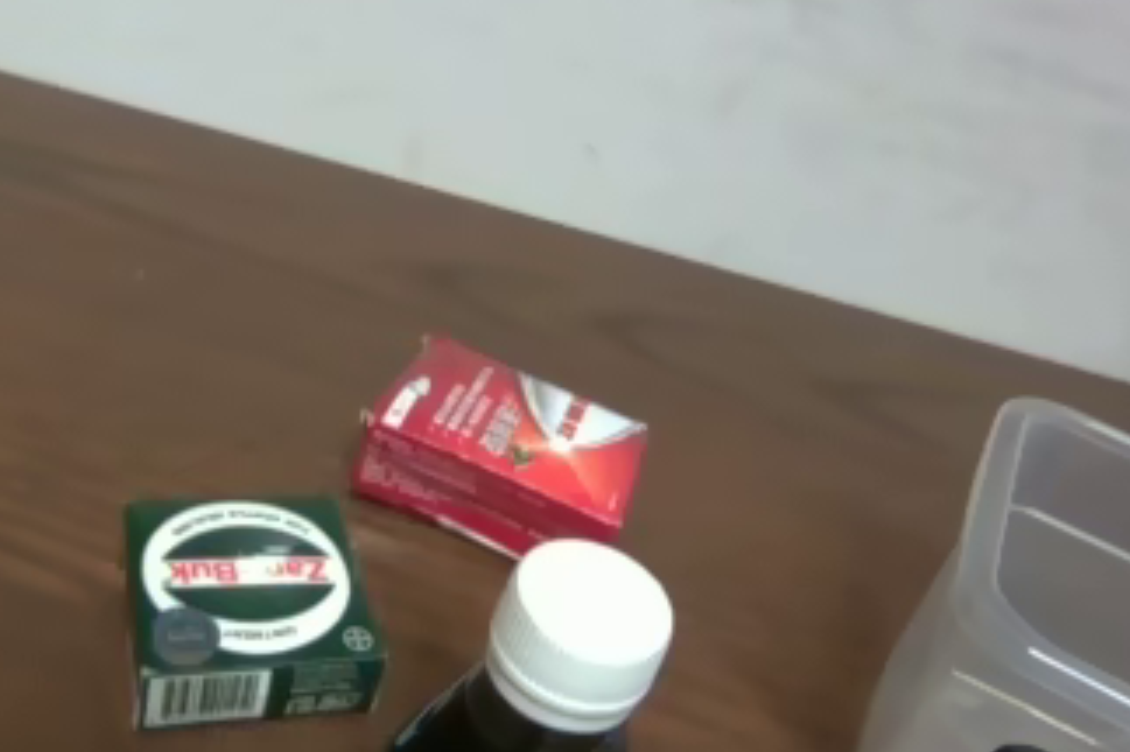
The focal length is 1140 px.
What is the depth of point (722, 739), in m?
0.332
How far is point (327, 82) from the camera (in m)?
0.573
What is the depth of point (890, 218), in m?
0.568
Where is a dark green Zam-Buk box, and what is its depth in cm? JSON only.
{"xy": [260, 648], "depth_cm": 28.6}
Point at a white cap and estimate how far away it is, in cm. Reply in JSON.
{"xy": [585, 617], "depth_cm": 19.5}
